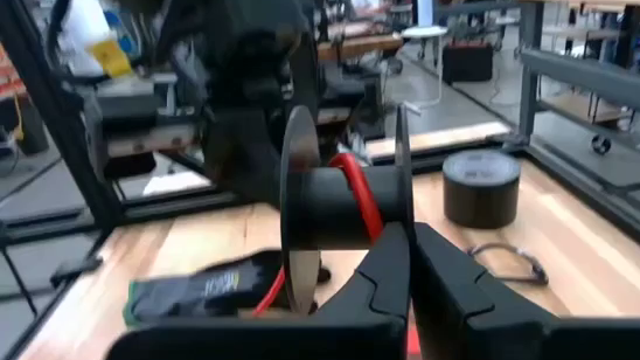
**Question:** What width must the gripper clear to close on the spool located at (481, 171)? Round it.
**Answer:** 4 in

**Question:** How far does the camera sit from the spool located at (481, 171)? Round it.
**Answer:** 21 in

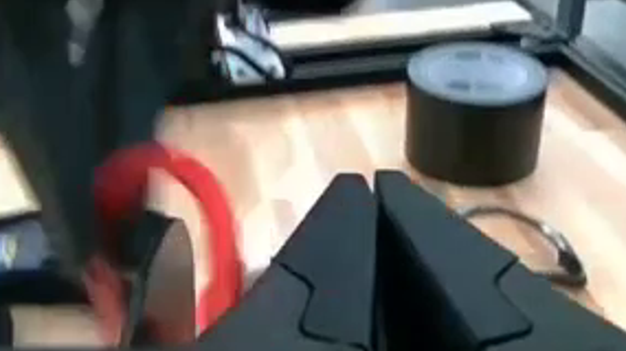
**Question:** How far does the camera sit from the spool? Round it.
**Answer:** 21 in

